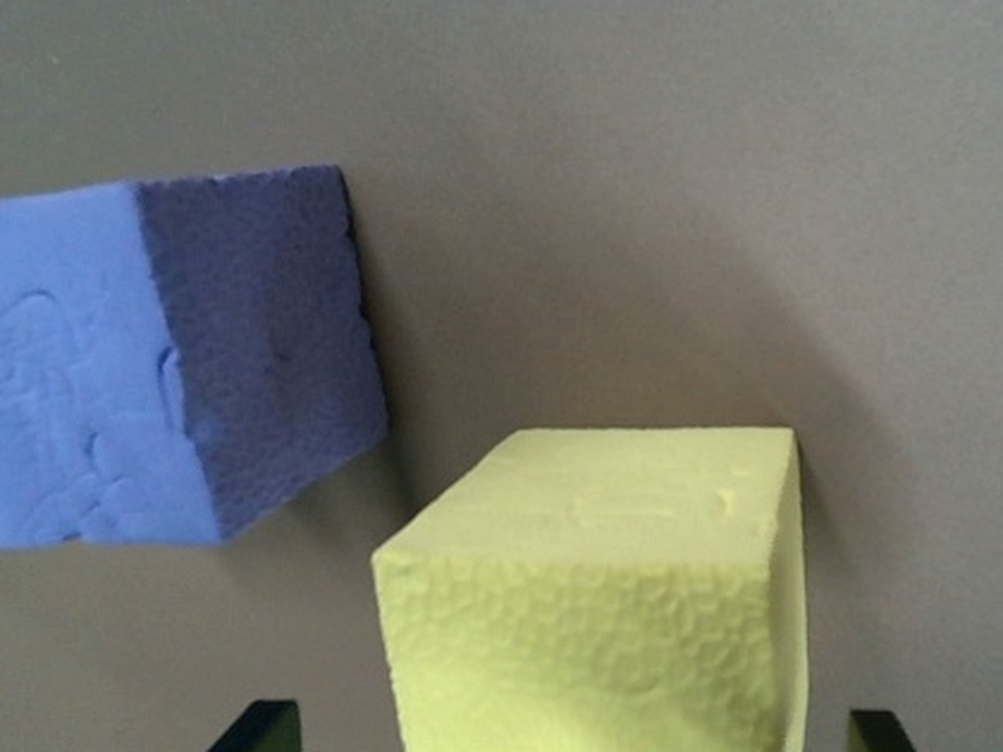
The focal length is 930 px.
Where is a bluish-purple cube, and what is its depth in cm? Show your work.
Position in the image: (125, 354)
Opposite edges: (102, 187), (147, 543)
Size in pixels = √((147 − 102)² + (543 − 187)²) = 359 px
True size ≈ 5.6 cm
Depth = focal length × true size / size in pixels = 930 × 5.6 / 359 = 14.5 cm
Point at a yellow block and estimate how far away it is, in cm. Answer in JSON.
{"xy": [605, 674], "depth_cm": 13.1}
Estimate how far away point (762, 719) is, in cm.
12.8
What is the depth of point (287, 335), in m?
0.166
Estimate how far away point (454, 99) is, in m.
0.177
